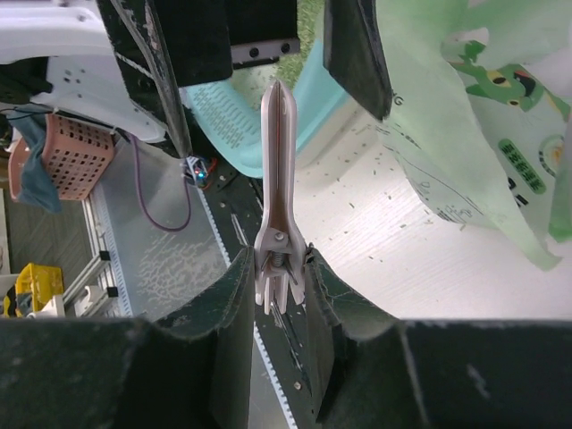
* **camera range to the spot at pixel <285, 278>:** 6.0 inches.
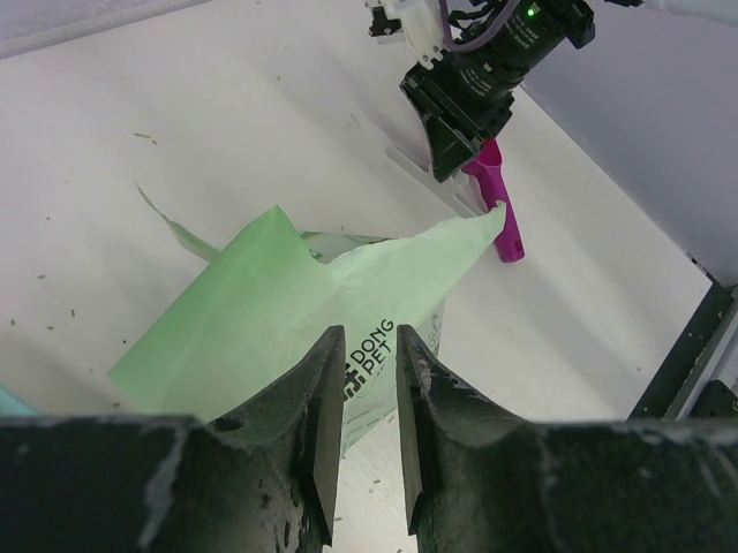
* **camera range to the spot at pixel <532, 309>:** 20.2 inches.
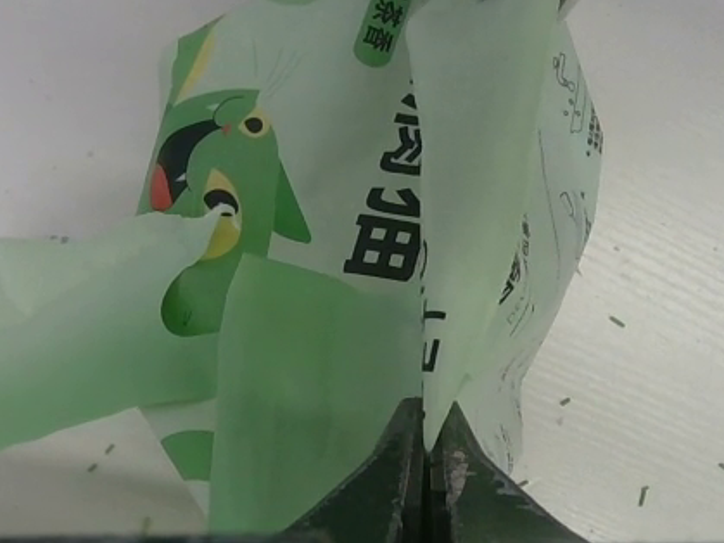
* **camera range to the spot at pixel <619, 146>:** 12.2 inches.
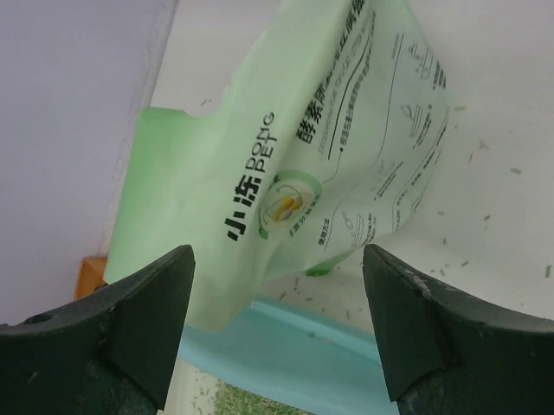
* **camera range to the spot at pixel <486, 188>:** 11.5 inches.
